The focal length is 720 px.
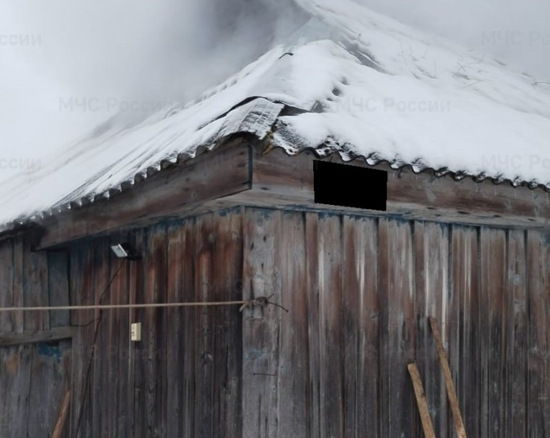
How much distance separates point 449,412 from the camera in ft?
15.2

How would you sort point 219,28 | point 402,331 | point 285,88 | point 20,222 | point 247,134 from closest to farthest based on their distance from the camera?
1. point 247,134
2. point 285,88
3. point 402,331
4. point 20,222
5. point 219,28

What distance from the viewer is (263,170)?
3310 mm

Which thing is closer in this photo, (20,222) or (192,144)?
(192,144)

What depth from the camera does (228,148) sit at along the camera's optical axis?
336cm

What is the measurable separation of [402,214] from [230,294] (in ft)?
3.97

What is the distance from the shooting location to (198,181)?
3.65m

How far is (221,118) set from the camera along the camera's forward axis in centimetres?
352

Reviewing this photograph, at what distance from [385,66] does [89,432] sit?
349cm

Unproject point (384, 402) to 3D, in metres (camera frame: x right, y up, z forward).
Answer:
(0.65, -1.10, 4.34)

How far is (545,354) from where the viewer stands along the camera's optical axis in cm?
523

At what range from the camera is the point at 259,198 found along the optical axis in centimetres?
366

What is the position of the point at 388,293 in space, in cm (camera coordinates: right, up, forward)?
(70, -46, 445)

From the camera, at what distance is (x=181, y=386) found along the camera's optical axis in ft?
14.5

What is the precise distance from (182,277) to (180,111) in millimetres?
1552

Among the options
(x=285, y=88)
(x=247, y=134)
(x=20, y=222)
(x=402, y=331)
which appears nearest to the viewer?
(x=247, y=134)

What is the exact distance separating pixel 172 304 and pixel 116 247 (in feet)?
3.52

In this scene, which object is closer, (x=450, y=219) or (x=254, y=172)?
(x=254, y=172)

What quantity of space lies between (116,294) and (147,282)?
52 cm

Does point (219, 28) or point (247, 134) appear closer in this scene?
point (247, 134)

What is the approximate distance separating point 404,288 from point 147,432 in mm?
1926

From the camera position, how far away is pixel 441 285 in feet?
15.4

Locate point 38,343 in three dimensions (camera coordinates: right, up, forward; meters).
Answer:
(-1.93, -1.02, 5.95)
